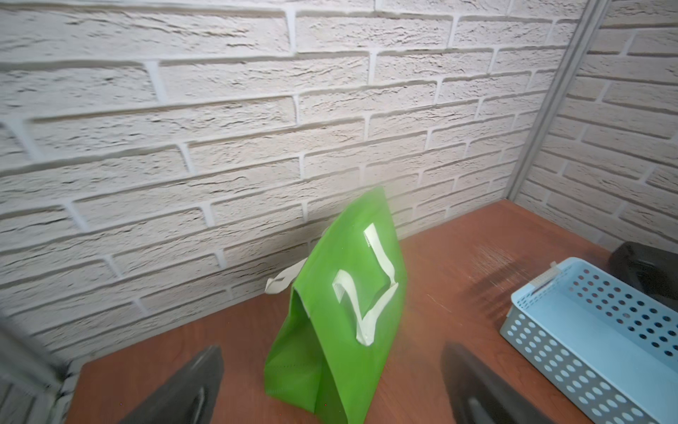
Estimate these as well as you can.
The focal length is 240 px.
How much left-right adjustment before the fingers are lined up with the bag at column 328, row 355? Report lengths in centimetres.
left by 0.5 centimetres

What is the forward (approach-axis) distance from the jaw tips to the bag?
(A) 4.1 centimetres (B) 8.8 centimetres
B

What's the depth of the white strap at column 342, row 284 in this frame?
(A) 25.8 centimetres (B) 14.0 centimetres (C) 47.5 centimetres
A

Please report the up or down distance, in the wrist camera image, between the gripper's pointing line and the bag.
(A) down by 12.8 centimetres (B) up by 12.8 centimetres
A

What is the lateral distance, with direction, from the gripper tips to the white strap at column 342, row 284? Report lengths in centimetres.
right by 1.0 centimetres

